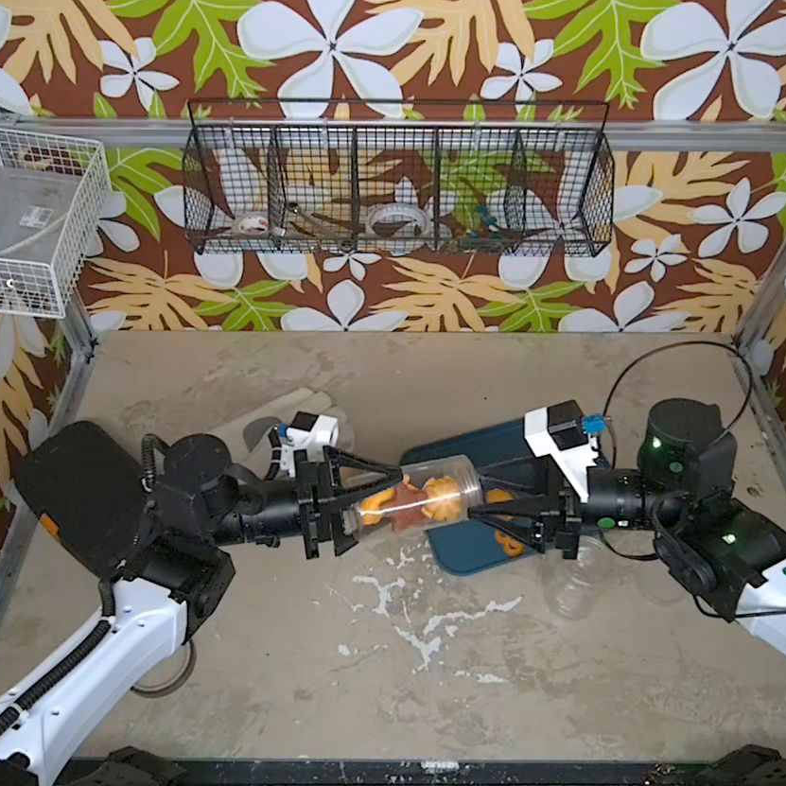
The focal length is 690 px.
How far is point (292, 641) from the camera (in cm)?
89.2
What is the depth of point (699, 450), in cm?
54.5
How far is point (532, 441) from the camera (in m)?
0.588
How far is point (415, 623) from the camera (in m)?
0.910
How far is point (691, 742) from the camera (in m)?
0.823
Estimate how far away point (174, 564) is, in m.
0.613
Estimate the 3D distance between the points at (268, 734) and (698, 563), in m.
0.544
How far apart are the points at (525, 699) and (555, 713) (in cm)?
3.8
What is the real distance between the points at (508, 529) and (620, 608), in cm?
38.0
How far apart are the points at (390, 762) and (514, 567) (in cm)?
30.0
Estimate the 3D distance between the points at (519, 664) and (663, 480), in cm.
39.8
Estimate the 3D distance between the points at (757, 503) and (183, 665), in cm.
84.3
